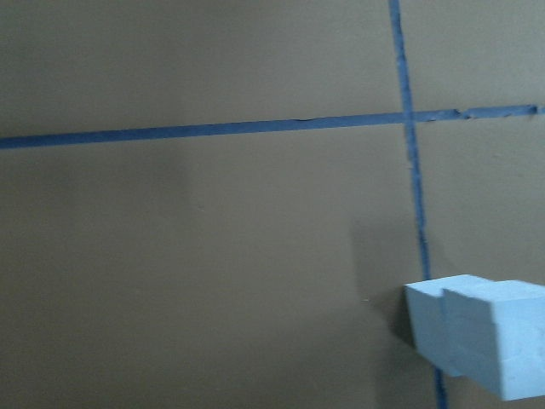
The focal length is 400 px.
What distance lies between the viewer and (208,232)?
35.2 cm

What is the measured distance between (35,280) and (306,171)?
10.03 inches

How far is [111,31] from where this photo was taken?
351 mm

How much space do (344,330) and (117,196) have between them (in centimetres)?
23.4

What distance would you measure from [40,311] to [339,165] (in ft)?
0.954

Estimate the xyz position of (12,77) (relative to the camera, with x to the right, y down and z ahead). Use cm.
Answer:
(-22.7, -11.3, 34.4)

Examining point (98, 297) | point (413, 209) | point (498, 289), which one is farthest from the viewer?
point (413, 209)

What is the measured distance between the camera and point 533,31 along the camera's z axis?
379 mm

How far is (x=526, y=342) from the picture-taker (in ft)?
0.803

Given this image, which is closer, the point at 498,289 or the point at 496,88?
the point at 498,289

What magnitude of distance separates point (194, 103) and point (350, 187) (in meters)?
0.160

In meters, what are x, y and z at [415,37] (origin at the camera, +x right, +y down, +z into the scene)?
(0.133, -0.159, 0.371)

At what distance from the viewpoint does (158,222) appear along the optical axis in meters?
0.349

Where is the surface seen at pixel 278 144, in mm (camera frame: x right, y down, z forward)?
(5, -57, 359)

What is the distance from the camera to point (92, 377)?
341 millimetres

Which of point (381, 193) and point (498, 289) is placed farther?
point (381, 193)

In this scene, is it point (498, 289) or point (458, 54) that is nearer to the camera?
point (498, 289)

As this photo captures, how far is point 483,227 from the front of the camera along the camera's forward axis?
1.212ft

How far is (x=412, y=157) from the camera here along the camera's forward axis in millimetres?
367

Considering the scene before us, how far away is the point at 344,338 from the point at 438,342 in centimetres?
8.1

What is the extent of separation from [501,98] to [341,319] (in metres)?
0.257

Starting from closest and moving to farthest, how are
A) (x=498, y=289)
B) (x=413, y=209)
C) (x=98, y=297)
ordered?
(x=498, y=289)
(x=98, y=297)
(x=413, y=209)

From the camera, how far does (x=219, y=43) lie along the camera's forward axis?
1.174ft
